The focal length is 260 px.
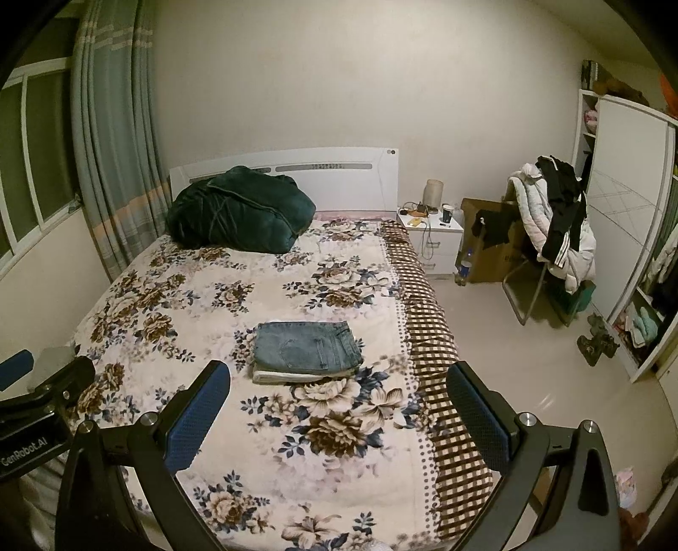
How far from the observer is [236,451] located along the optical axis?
56.4cm

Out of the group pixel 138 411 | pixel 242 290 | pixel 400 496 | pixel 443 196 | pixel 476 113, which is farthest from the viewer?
pixel 443 196

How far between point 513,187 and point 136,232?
2.812 metres

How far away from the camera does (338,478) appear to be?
51.6 cm

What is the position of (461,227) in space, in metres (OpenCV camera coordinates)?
(0.972, -0.446, 1.837)

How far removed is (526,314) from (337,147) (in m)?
1.780

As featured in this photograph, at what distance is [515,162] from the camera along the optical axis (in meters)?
1.616

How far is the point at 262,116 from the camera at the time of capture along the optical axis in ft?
4.990

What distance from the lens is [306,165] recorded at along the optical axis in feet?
5.669

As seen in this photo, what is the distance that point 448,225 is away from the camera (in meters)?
1.730

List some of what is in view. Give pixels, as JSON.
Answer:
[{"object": "wardrobe", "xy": [627, 237]}]

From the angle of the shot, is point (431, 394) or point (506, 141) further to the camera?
point (506, 141)

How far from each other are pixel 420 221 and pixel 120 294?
196.4 centimetres

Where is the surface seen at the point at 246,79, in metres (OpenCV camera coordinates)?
(-0.630, -1.450, 1.340)

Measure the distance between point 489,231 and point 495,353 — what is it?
2.721 feet

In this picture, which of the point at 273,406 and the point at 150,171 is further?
the point at 150,171

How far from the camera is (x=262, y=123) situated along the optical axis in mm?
1551

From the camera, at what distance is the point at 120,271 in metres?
1.368
